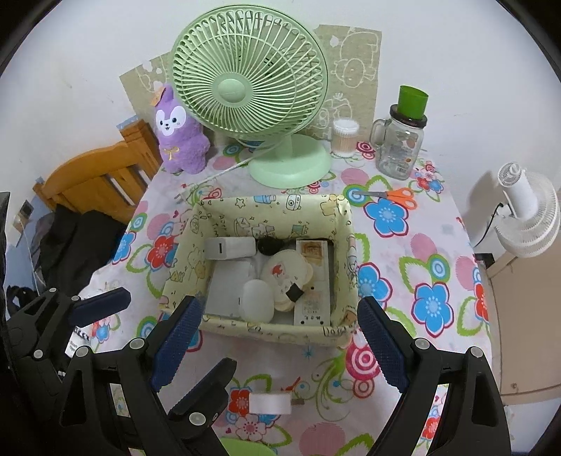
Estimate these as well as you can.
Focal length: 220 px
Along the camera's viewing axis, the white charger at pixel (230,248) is 26.2 cm out.
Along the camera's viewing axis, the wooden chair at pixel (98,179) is 56.3 cm out.
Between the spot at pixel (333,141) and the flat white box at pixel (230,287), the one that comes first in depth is the flat white box at pixel (230,287).
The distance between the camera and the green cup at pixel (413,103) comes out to 24.8 cm.
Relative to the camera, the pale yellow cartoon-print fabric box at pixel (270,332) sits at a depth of 17.3 cm.
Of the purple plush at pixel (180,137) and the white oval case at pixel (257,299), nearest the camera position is the white oval case.
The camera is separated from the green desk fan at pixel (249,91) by 20.6 cm.
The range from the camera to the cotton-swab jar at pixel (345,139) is 39.1 cm.
